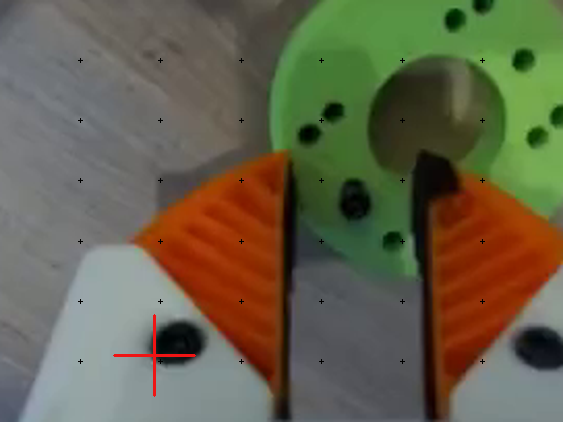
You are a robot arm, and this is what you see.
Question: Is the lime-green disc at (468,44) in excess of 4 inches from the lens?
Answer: yes

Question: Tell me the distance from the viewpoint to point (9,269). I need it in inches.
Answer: 8.8 inches

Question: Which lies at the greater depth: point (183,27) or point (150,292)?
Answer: point (183,27)

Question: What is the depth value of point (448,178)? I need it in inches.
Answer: 7.2 inches

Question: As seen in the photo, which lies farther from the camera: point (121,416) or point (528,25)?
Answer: point (528,25)

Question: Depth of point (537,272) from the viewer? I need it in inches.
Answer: 6.4 inches

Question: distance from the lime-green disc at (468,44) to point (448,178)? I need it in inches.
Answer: 1.5 inches

